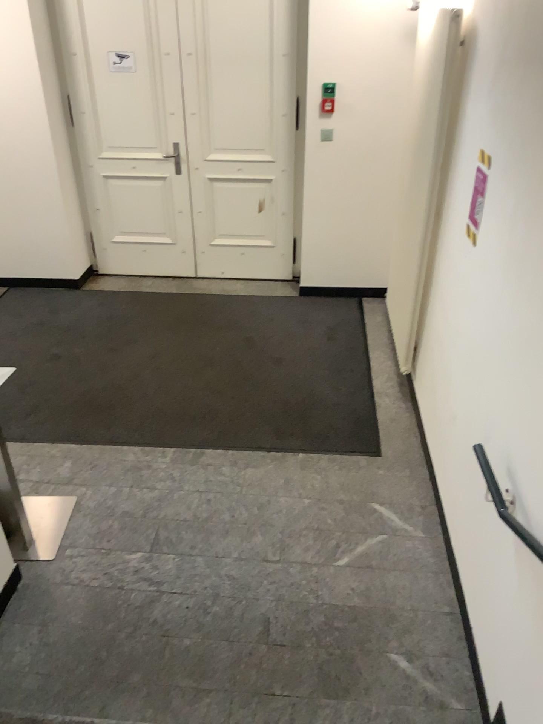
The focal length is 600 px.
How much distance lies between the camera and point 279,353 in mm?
4211

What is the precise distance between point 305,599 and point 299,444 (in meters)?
1.00

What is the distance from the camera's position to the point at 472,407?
2469 mm

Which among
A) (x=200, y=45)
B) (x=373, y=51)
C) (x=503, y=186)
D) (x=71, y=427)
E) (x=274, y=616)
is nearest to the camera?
(x=503, y=186)

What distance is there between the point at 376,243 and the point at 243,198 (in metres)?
1.15

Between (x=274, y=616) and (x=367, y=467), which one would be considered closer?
(x=274, y=616)

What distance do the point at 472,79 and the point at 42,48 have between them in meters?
3.29

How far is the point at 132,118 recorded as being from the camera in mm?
4719

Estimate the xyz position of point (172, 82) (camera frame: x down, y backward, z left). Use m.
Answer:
(-2.06, -4.54, 0.74)

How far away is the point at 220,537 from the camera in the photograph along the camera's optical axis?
284 cm

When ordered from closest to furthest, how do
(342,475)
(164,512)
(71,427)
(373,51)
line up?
(164,512) → (342,475) → (71,427) → (373,51)

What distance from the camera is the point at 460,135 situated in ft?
9.32

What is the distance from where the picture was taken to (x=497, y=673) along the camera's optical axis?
79.1 inches

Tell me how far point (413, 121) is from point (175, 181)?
1.99 m

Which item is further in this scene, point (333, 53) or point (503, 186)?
point (333, 53)

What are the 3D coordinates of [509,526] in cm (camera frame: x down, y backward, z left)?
(55, -192, -76)

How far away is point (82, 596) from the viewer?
2.55 m

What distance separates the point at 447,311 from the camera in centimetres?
300

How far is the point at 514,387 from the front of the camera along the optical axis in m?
1.97

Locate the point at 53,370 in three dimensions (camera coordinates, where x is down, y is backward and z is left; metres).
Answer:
(0.11, -4.05, 1.46)

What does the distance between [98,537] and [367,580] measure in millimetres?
1256

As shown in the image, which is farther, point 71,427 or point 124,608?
point 71,427

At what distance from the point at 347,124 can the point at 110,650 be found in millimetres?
3634
